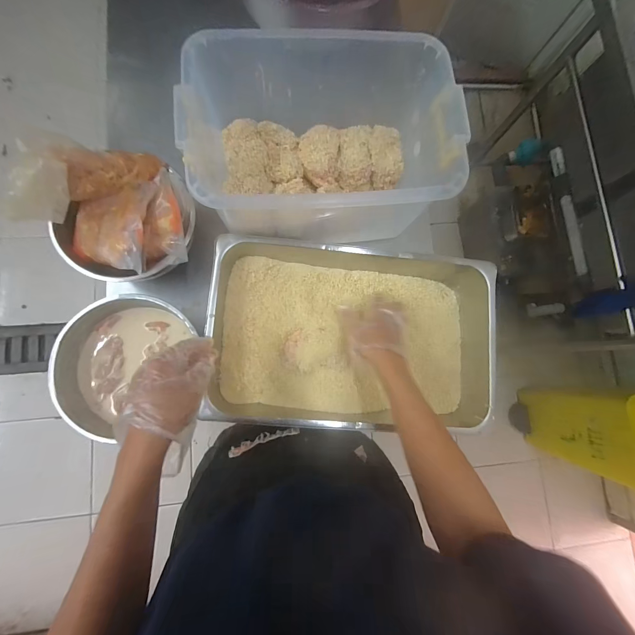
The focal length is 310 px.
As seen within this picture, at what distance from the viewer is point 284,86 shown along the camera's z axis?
550 mm

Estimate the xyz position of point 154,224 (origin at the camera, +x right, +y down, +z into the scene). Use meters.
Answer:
(-0.276, -0.157, 0.517)

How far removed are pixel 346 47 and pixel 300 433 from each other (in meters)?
0.652

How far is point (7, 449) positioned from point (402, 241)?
1854 mm

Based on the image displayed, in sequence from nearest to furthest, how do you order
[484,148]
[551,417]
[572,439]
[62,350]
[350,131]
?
[62,350] < [350,131] < [572,439] < [551,417] < [484,148]

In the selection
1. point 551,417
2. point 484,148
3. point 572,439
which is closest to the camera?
point 572,439

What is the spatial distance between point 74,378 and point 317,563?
492 millimetres

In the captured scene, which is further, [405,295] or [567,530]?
[567,530]

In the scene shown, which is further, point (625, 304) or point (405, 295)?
point (625, 304)

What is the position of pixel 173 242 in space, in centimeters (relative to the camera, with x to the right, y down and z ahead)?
(-24.0, -12.5, 51.3)

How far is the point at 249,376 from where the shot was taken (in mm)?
587

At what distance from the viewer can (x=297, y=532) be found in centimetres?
35.2

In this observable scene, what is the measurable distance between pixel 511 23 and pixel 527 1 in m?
0.090

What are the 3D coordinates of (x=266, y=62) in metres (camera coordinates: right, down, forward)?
(-0.086, -0.426, 0.512)

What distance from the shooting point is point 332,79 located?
0.544m

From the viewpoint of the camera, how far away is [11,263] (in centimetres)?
141.2

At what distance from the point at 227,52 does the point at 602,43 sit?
3.425ft

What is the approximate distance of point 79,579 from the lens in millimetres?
286

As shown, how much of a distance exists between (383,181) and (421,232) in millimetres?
144

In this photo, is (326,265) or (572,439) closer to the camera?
(326,265)

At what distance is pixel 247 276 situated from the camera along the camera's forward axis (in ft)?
1.978

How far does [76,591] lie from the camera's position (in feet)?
0.925

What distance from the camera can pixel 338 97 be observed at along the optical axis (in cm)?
56.9
